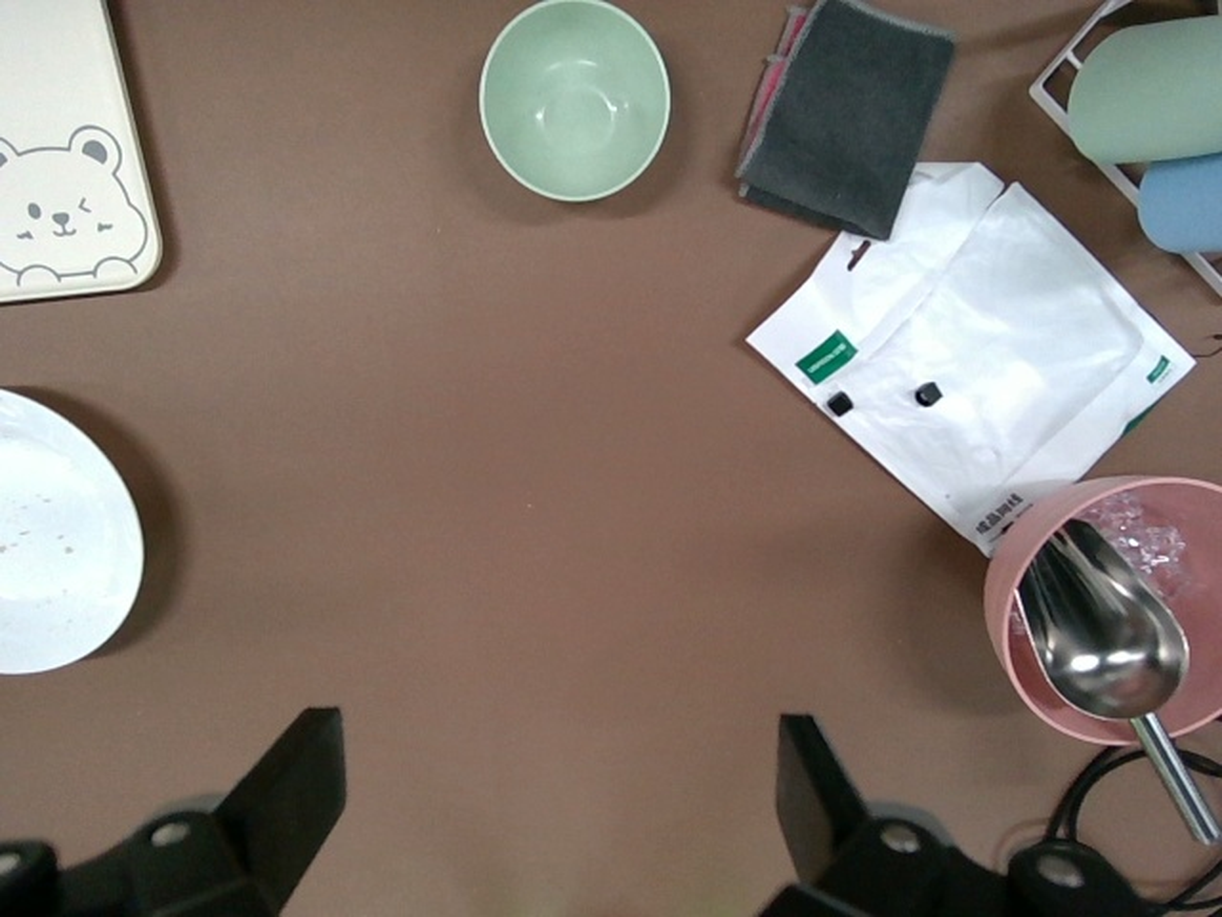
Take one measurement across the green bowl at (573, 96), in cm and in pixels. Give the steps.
Actual size ≈ 12.0 cm
Opposite edges: (480, 101), (669, 101)
Size in pixels = 669 − 480 = 189 px
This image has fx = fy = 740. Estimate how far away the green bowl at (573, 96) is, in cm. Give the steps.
Depth = focal length × actual size / size in pixels = 740 × 12.0 / 189 = 47.0 cm
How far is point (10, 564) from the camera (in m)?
0.58
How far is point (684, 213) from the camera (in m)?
0.53
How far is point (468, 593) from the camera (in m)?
0.59
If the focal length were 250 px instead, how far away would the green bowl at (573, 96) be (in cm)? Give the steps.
Depth = focal length × actual size / size in pixels = 250 × 12.0 / 189 = 15.9 cm
